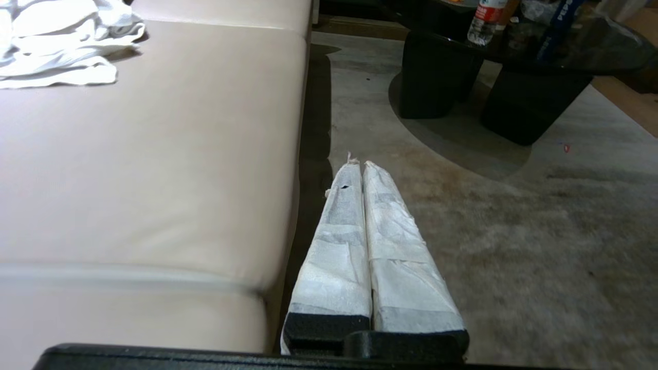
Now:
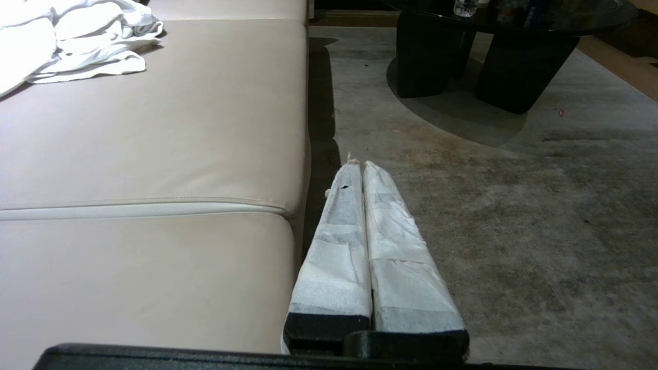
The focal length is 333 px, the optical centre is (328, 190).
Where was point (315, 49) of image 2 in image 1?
[316, 58]
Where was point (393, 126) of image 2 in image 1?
[392, 149]
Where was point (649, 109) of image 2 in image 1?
[655, 151]
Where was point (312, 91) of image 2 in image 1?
[310, 104]
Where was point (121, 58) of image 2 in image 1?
[88, 65]
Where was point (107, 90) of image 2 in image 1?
[66, 103]
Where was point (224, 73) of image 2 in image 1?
[207, 93]
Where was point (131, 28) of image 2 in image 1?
[107, 28]
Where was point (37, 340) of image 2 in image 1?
out of view
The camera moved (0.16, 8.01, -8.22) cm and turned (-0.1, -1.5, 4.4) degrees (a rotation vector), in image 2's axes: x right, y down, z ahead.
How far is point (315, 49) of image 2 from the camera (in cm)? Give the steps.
Match in image 1: (316, 58)
Lens distortion: small
Corrected for the turn = (316, 58) rotated by (0.1, 1.5, -4.4) degrees = (315, 58)
Shift in y = 58 - 49 = 9 px, too small to triangulate
Depth ≈ 182.0 cm
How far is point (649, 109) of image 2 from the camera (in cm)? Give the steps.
Match in image 1: (655, 151)
Lens distortion: small
Corrected for the turn = (655, 151) rotated by (0.1, 1.5, -4.4) degrees = (669, 123)
Shift in x = 669 - 649 = 20 px
Pixels from centre = 669 - 328 = 341 px
Depth = (focal length · move right - pixels from centre · move ahead) / shift = (333 · 0.16 - 341 · (-8.22)) / 20 = (53.28 - (-2803.02)) / 20 = 2856.3 / 20 = 142.8 cm
